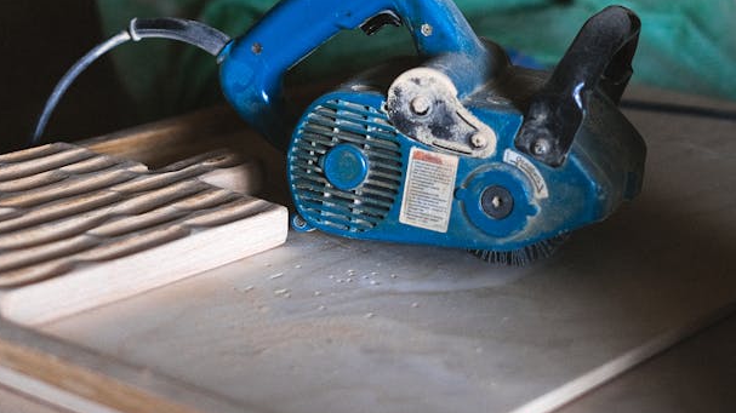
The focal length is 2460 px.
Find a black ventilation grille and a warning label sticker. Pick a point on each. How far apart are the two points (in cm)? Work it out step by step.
Black ventilation grille: at (372, 148), depth ≈ 177.4 cm
Warning label sticker: at (428, 190), depth ≈ 175.1 cm
Offset across the image ≈ 4.8 cm
Depth offset = 177.4 − 175.1 = 2.3 cm
Straight-line distance = √(offset across the image² + depth offset²) = √(4.8² + 2.3²) = 5.3 cm
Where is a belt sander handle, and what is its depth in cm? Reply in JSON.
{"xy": [338, 11], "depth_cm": 182.2}
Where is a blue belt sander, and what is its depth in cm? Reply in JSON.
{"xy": [429, 116], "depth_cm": 175.0}
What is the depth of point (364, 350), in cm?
163.3
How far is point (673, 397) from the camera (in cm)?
161.2
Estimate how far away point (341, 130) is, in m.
1.787
